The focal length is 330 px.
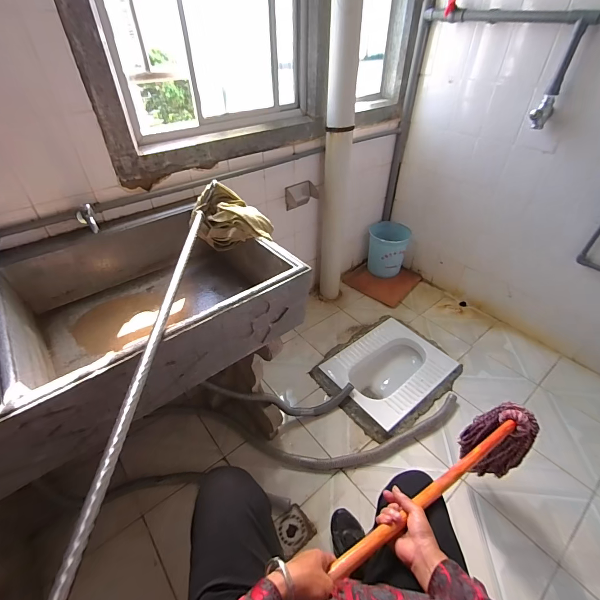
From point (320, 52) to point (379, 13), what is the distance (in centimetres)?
46.5

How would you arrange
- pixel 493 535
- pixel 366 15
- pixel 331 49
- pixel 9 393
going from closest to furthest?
1. pixel 9 393
2. pixel 493 535
3. pixel 331 49
4. pixel 366 15

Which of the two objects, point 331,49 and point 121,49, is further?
point 331,49

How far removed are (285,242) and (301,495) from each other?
105.9 cm

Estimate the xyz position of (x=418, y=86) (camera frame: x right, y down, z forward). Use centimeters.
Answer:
(56.5, -102.1, 156.8)

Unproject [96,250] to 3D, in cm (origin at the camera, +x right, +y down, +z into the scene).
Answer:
(-62.2, -15.2, 100.4)

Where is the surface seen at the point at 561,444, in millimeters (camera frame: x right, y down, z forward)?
(987, 546, 1237)

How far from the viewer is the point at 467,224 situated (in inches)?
66.20

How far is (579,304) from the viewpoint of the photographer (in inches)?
55.53

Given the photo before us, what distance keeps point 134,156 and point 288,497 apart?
120.7 centimetres

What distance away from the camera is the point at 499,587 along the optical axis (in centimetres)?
95.4

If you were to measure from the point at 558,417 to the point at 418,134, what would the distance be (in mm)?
1435

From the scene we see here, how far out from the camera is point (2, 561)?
2.774 ft

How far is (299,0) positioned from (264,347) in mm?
1182

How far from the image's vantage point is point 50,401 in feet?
1.858

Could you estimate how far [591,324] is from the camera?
1.403m

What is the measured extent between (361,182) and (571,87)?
888 mm

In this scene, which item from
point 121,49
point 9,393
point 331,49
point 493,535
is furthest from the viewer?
point 331,49

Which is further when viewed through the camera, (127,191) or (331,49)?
(331,49)

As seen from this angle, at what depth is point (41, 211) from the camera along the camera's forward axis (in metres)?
0.918

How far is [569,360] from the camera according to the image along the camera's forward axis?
1539 millimetres

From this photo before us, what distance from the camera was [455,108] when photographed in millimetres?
1517

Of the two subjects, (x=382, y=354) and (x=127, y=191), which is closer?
(x=127, y=191)
